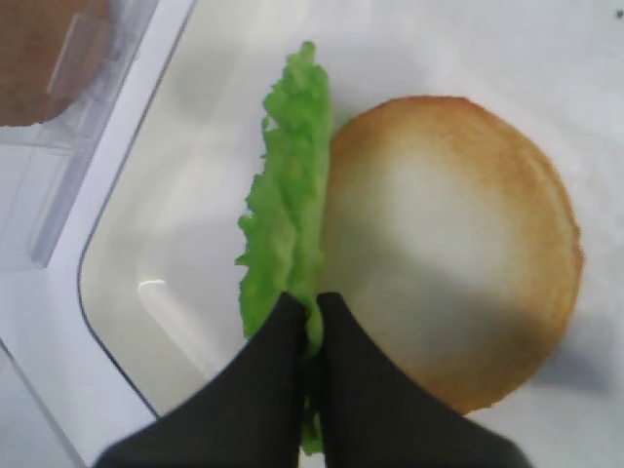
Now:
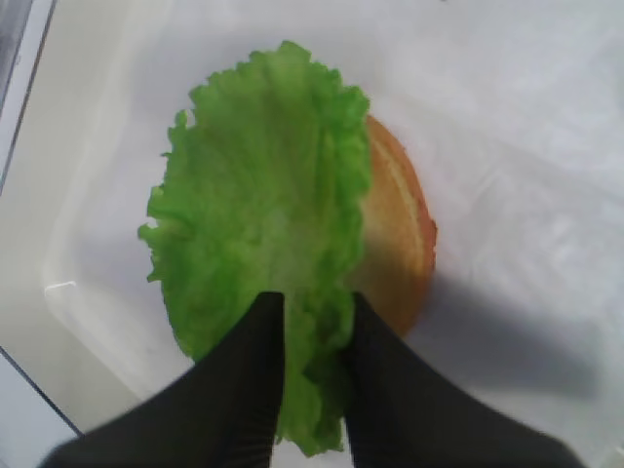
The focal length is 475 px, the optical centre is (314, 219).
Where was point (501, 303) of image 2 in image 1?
out of view
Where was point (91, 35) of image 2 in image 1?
[221, 36]
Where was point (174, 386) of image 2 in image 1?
on the gripper
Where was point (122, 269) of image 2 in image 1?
[222, 269]
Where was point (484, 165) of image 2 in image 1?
out of view
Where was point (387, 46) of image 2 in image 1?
[542, 61]
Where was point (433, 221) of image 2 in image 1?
[582, 249]
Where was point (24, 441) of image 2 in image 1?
[99, 430]
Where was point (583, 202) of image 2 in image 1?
out of view
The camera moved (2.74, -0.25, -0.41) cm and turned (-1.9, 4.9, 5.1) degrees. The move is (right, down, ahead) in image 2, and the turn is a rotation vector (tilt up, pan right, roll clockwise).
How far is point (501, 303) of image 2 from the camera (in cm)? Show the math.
Match in image 1: out of view, so can't triangulate
Estimated depth ≈ 14.0 cm
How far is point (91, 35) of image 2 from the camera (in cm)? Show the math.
Match in image 1: (221, 36)
Lens distortion: small
With the camera's turn undone = (221, 36) rotated by (1.9, -4.9, -5.1) degrees = (159, 25)
Parallax in x = 159 − 91 = 68 px
Pixels from centre = 159 − 314 = -155 px
Depth = (focal length × move right − pixels from centre × move ahead) / parallax = (475 × 2.74 − (-155) × (-0.41)) / 68 = (1301.5 − 63.55) / 68 = 1237.95 / 68 = 18.2 cm
